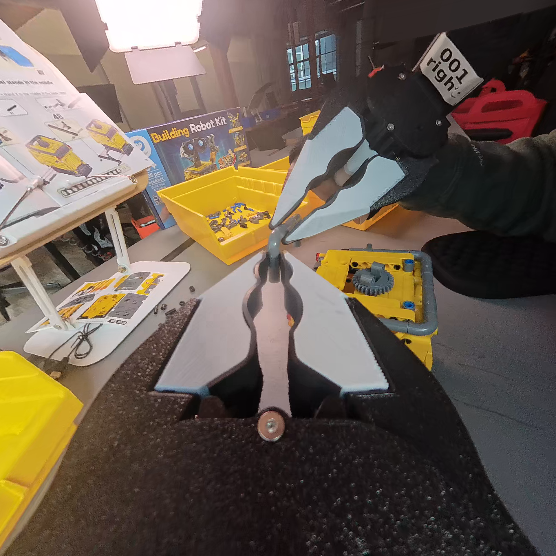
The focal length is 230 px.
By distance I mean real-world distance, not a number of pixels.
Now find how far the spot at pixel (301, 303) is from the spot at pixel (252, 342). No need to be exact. 3 cm
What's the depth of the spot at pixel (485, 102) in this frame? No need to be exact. 85 cm
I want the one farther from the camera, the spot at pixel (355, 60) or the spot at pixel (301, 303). the spot at pixel (355, 60)
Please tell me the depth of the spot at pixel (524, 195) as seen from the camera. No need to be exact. 26 cm
